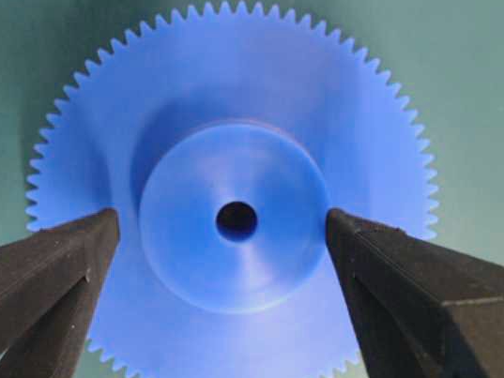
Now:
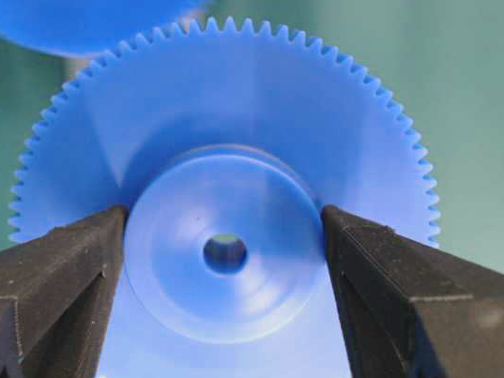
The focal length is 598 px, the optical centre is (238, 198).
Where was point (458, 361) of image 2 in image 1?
on the gripper
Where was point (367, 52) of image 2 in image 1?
out of view
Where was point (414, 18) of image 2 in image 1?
out of view
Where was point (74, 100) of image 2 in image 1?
moved
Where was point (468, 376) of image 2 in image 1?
on the gripper
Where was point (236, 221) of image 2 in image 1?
moved
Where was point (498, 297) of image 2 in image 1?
on the gripper
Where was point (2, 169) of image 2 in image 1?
out of view
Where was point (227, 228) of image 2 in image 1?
moved
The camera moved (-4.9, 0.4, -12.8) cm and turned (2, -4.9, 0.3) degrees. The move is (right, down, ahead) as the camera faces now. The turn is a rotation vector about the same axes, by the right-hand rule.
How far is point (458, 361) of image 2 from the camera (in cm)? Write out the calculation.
In image 1: it moves with the camera, so can't triangulate
Depth by eye ≈ 8.6 cm
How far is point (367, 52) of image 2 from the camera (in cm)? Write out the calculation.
In image 1: out of view, so can't triangulate
Depth by eye ≈ 30.8 cm
